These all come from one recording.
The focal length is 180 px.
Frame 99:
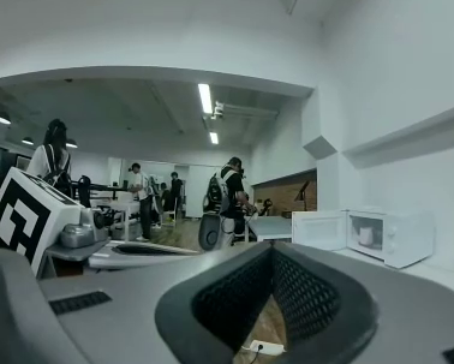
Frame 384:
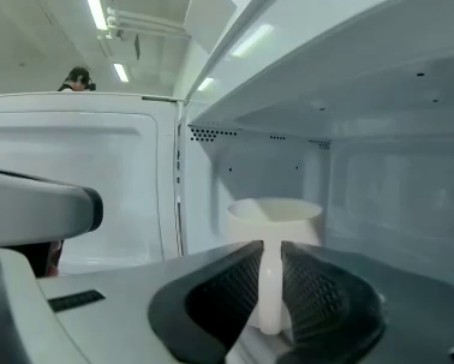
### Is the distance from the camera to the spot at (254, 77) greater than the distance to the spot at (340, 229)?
Nope.

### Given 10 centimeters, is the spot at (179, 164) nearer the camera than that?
Nope.

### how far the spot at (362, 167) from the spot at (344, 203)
Around 8.0 centimeters.

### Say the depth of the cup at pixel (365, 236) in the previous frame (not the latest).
Around 83.6 centimeters.

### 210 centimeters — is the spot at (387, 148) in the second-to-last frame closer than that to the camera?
Yep.

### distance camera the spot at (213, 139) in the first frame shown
Around 569.0 centimeters.

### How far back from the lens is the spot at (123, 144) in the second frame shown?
Around 20.7 centimeters.

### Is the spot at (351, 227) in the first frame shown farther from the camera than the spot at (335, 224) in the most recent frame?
Yep.

